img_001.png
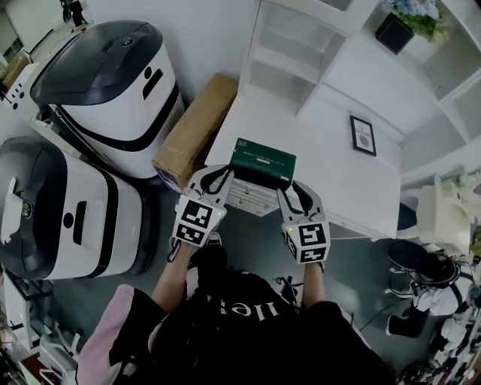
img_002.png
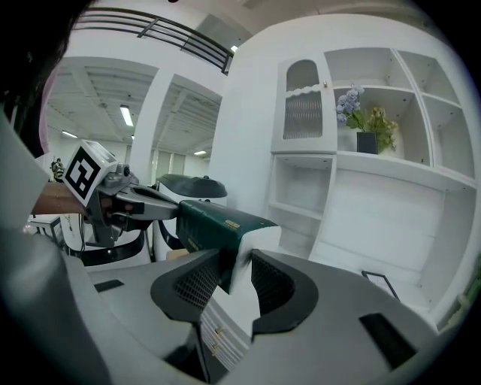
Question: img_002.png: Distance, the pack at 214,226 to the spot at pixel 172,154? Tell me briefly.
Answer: Straight line: 645.4 centimeters.

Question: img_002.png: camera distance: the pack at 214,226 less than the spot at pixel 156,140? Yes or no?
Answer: yes

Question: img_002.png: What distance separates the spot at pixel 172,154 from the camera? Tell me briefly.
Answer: It's 521.7 centimeters away.

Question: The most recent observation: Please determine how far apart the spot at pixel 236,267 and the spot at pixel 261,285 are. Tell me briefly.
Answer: ~2.8 centimeters

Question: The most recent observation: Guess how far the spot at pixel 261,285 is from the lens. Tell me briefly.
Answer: 8.2 centimeters from the camera.

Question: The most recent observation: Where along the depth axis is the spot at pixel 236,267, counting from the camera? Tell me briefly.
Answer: Around 9.6 centimeters.

